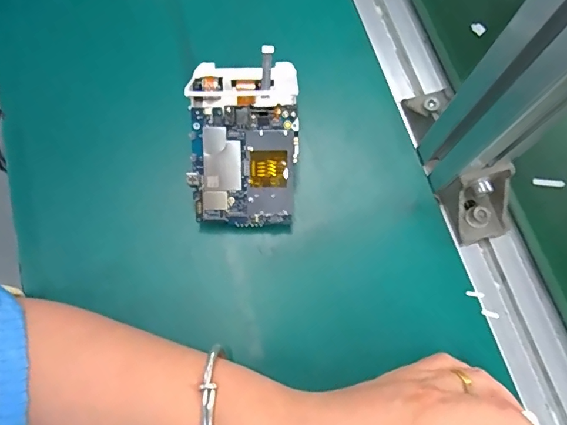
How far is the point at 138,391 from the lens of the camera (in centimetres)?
22.6

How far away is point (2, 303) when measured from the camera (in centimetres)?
23.1

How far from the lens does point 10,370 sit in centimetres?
21.6

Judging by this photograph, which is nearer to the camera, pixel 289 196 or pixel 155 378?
pixel 155 378

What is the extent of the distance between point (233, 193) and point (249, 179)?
0.56 inches

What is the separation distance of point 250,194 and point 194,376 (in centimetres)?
12.2

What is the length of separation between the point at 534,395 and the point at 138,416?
9.81 inches

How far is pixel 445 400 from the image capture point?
0.226 meters

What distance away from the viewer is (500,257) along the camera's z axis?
32.1 cm

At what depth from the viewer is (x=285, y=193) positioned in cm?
30.0

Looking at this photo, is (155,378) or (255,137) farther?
(255,137)

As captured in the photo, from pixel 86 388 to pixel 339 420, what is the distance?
5.09 inches

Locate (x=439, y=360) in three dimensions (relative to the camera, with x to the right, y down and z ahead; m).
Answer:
(0.092, 0.088, 0.270)

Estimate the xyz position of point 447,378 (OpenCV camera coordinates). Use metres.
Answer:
(0.090, 0.092, 0.252)

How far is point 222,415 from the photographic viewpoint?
223 mm

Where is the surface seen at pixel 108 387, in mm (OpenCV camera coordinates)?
(-91, 91, 225)

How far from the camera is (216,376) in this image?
23.5 centimetres

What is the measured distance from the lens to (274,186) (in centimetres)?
29.7

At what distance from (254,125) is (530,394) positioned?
25.2cm

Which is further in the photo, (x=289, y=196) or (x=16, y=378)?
(x=289, y=196)

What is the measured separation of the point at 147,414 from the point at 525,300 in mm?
253
